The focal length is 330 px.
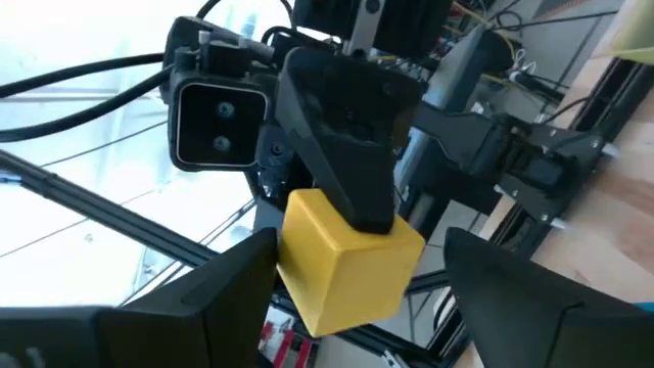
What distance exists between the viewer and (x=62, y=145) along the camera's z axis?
2937 millimetres

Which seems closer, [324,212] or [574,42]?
[324,212]

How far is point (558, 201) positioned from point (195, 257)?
0.536m

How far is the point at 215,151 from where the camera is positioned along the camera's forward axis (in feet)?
0.569

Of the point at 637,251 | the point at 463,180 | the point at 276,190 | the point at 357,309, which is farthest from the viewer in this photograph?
the point at 463,180

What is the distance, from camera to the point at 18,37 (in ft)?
7.804

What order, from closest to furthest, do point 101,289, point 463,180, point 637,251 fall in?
point 637,251 < point 463,180 < point 101,289

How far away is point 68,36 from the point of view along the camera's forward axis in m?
2.625

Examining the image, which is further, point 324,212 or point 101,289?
point 101,289

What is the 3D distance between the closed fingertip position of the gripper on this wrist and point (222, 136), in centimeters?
10.1

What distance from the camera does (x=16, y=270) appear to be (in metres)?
2.825

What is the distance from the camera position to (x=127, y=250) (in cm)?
376.5

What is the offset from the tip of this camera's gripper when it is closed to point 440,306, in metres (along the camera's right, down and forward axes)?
(0.209, 0.220, 0.548)

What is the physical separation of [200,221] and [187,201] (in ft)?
0.941

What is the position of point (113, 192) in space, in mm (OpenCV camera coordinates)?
(-2336, 73, 3552)

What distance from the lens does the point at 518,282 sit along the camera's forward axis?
7.0 cm

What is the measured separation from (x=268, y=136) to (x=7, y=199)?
11.585 ft

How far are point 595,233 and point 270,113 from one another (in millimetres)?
409

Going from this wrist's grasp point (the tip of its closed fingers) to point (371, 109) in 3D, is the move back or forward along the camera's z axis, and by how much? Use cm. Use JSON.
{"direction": "forward", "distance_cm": 3.3}

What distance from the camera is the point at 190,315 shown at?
0.183ft

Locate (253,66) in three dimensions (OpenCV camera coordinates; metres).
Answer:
(-0.041, -0.064, 0.178)

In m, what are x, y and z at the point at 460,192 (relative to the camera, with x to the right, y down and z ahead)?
(0.357, 0.019, 0.908)

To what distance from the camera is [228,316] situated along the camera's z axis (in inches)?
2.65

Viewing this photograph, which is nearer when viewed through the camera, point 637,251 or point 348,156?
point 348,156

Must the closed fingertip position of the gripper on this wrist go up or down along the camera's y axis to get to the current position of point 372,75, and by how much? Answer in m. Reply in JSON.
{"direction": "up", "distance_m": 0.065}

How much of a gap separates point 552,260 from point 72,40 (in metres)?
3.492

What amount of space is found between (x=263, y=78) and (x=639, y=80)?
0.470 meters
